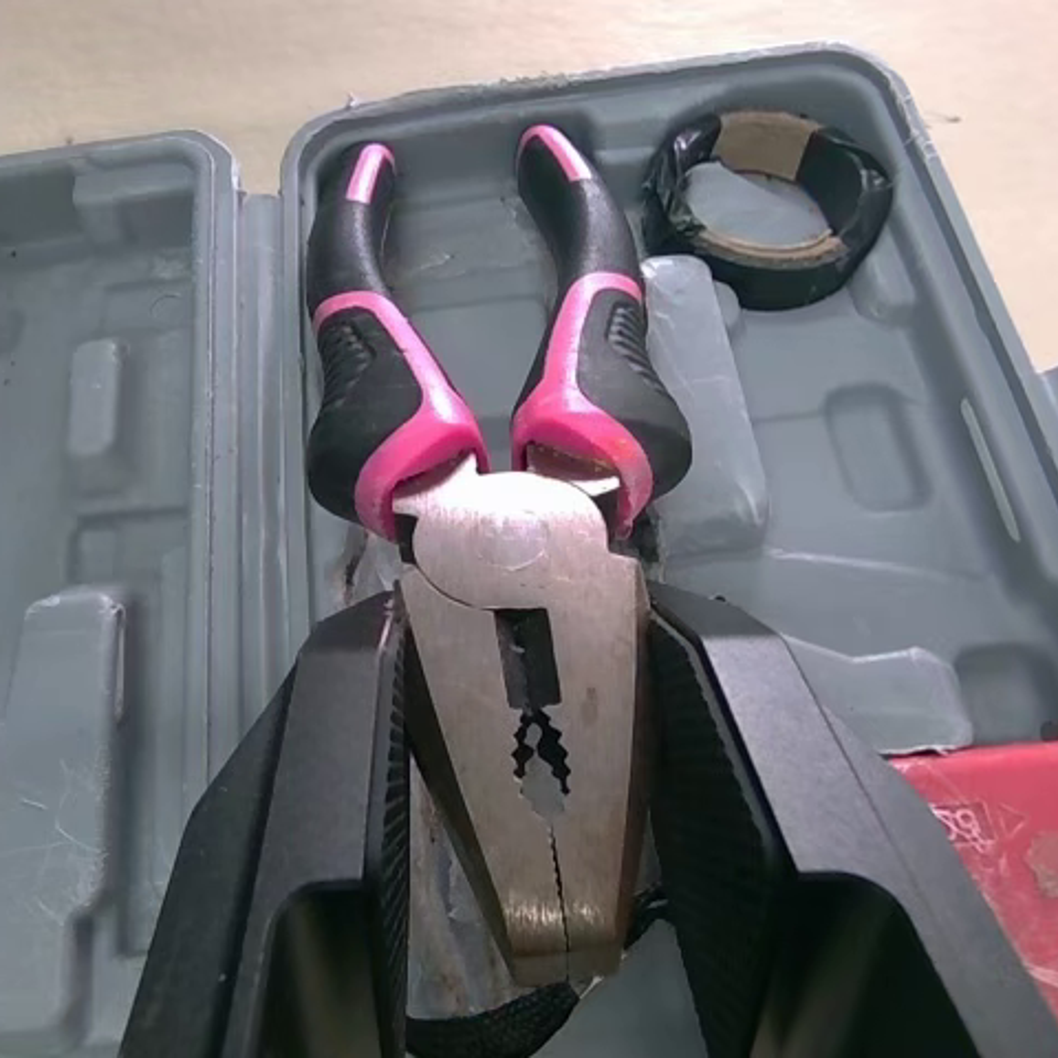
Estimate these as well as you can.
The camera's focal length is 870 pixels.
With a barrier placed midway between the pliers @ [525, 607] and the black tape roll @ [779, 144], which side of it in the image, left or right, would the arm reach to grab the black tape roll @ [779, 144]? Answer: Right.
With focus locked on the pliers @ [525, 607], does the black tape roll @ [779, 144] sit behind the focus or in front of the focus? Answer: Behind the focus.
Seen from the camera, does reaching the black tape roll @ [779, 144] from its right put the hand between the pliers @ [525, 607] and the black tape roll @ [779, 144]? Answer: No.
